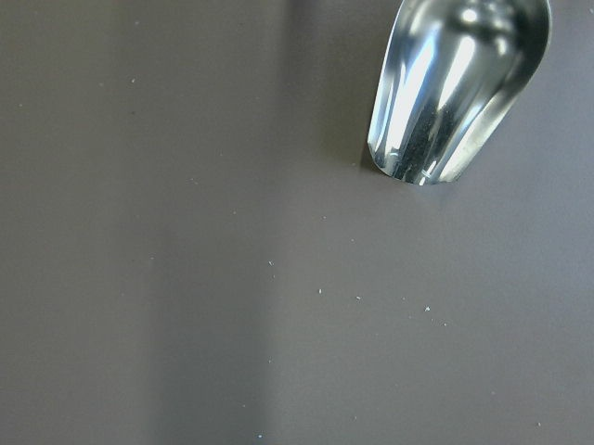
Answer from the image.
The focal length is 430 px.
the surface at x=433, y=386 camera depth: 0.322 m
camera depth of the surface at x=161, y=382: 0.329 m
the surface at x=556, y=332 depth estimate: 0.317 m
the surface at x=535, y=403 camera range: 0.320 m
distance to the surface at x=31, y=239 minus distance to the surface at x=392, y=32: 0.050 m
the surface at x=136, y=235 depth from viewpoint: 0.324 m
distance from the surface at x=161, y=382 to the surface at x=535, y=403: 0.282 m
